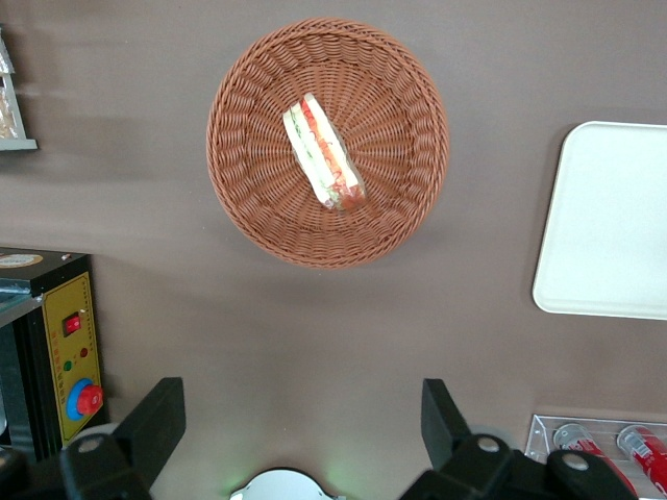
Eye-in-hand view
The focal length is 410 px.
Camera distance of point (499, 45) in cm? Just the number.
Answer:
49.7
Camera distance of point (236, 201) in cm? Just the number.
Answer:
51.9
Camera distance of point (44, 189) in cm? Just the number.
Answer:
56.9
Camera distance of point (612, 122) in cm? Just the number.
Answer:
51.7
